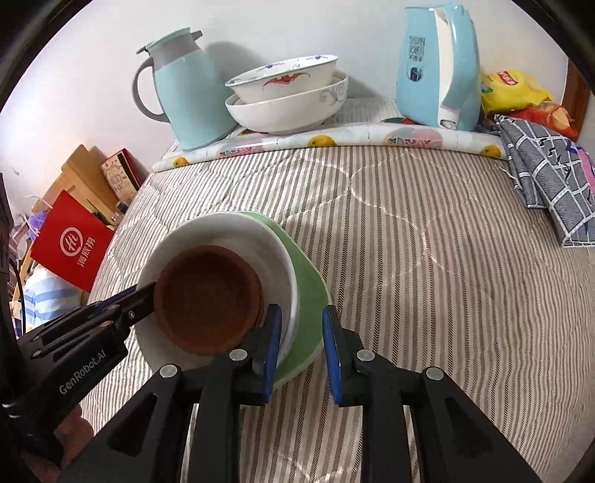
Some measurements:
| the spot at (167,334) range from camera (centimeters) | 12.0 |
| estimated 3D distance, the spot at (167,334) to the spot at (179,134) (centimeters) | 38.4 |
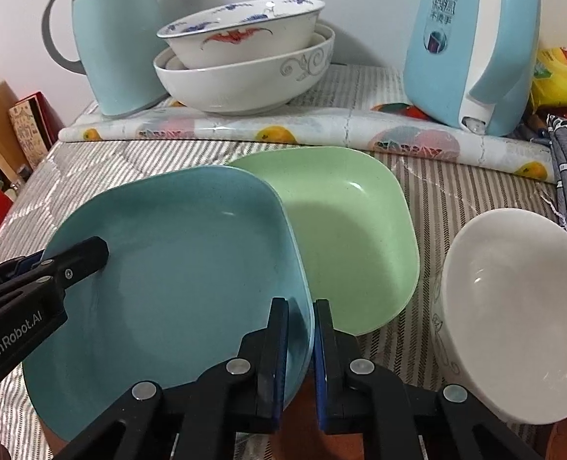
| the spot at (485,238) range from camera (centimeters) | 14.6 |
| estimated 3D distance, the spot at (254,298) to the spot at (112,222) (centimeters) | 10.1 |
